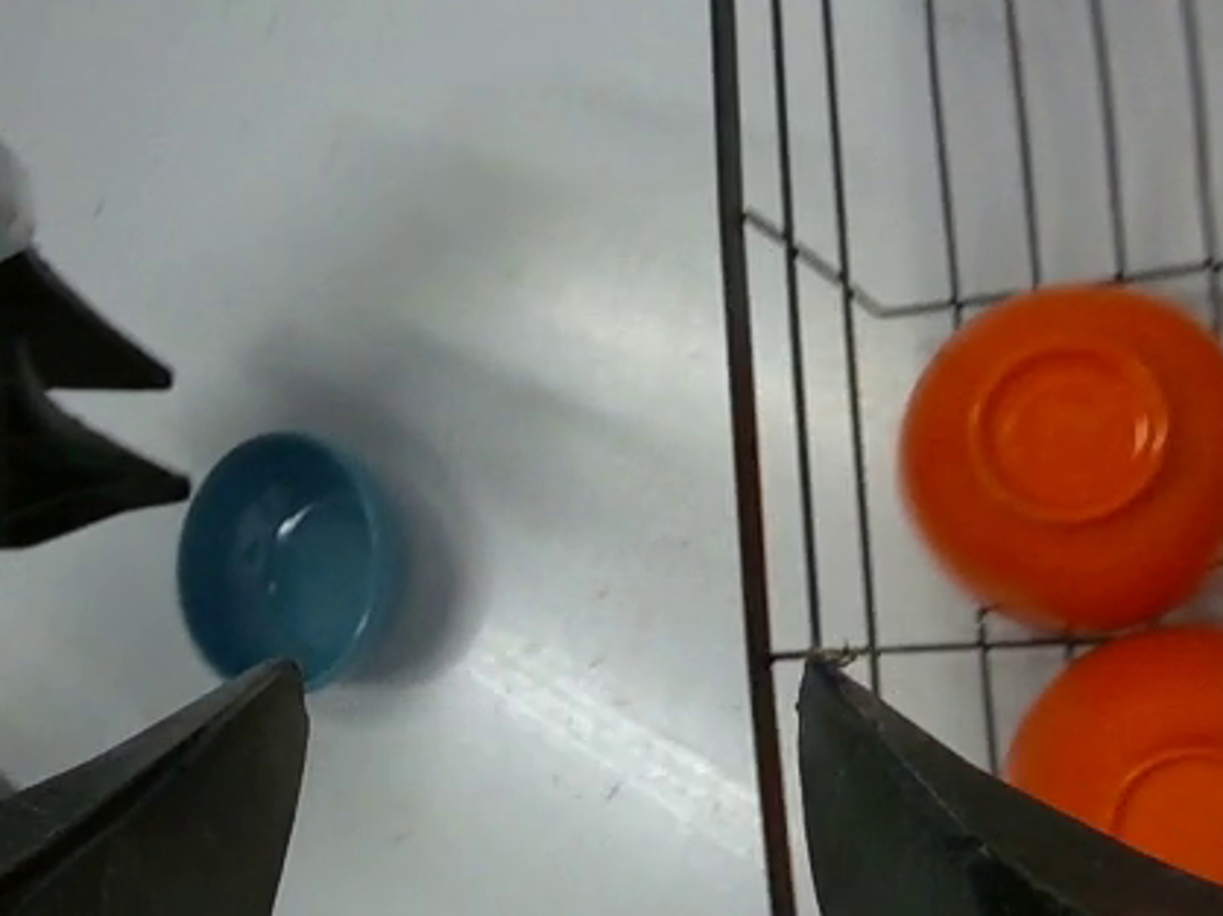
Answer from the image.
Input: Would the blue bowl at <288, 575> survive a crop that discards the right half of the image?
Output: Yes.
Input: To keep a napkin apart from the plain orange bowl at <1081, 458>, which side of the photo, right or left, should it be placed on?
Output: Left.
